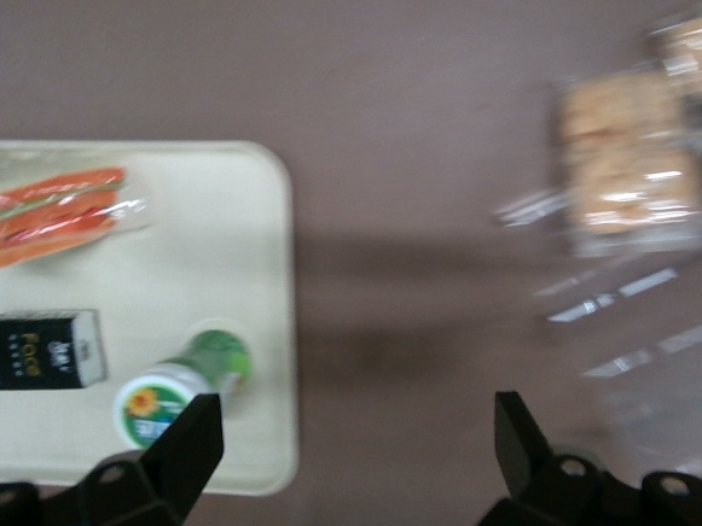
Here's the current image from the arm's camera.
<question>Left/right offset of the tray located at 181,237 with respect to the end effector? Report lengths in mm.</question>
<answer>left: 146</answer>
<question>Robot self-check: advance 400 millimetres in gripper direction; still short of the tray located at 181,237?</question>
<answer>No</answer>
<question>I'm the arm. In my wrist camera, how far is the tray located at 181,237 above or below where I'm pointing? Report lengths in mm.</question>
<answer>up: 29</answer>
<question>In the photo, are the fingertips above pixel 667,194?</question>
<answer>No</answer>
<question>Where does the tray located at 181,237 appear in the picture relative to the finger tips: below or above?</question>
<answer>Above</answer>
